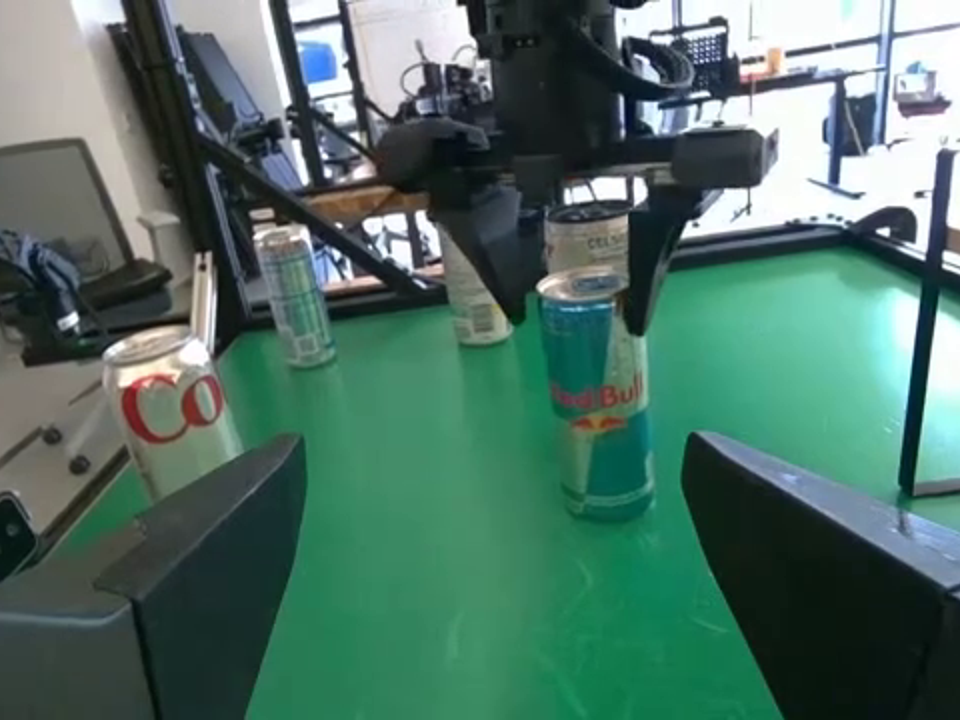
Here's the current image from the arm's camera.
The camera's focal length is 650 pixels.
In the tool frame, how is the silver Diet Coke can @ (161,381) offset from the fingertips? Left by 17.7 cm, down by 8.8 cm and forward by 25.1 cm
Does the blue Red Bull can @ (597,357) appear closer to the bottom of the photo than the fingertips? No
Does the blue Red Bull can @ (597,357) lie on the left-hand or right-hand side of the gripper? Right
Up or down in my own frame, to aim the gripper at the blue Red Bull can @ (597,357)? Down
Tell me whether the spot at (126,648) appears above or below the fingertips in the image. Below
